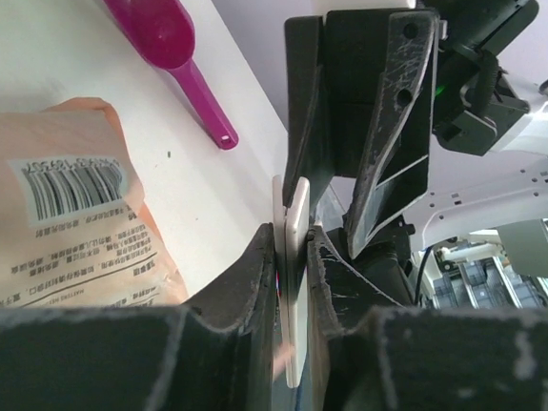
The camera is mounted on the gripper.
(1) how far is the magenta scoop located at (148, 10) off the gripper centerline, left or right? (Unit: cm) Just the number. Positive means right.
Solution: -13.4
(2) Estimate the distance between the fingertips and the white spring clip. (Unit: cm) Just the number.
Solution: 1.3
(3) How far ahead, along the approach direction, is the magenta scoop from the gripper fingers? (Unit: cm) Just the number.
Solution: 27.9
